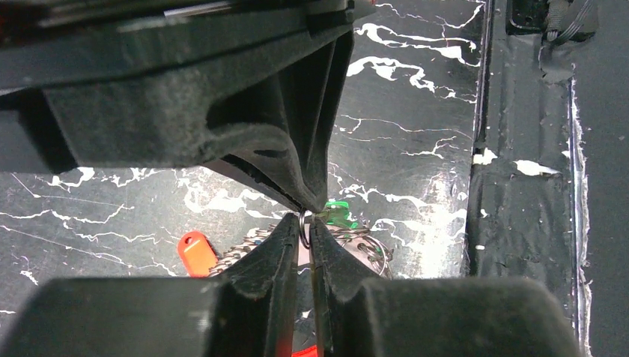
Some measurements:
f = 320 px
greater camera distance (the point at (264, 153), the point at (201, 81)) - The point at (264, 153)
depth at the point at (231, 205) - 255 mm
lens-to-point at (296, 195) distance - 120 mm
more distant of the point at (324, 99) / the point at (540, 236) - The point at (540, 236)
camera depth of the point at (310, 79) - 103 mm
